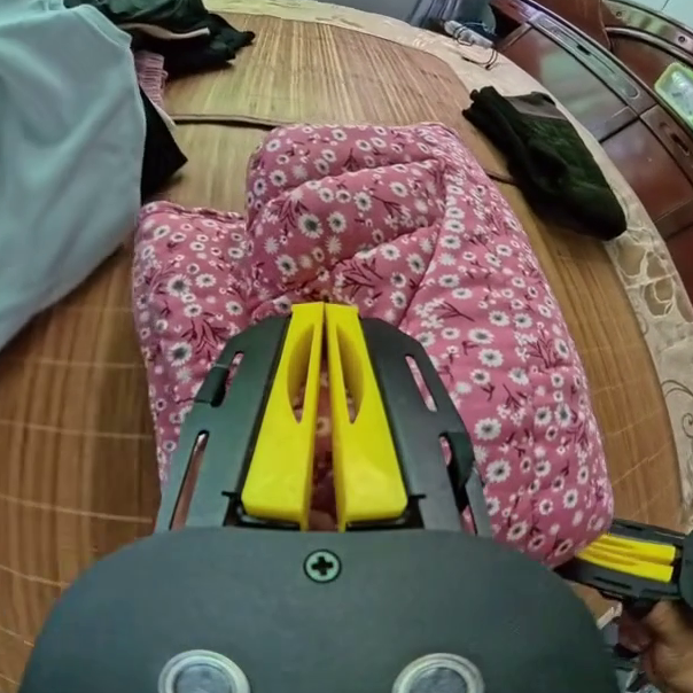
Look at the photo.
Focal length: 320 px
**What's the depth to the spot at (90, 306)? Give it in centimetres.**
23.9 cm or so.

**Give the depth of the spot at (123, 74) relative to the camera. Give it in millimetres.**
I'd estimate 200 mm.

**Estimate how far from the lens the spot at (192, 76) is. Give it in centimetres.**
About 38.5 cm from the camera.

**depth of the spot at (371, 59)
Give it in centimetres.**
I'd estimate 57.4 cm.

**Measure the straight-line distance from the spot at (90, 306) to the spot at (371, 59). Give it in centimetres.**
About 78.4 cm apart.

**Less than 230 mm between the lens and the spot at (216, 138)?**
no

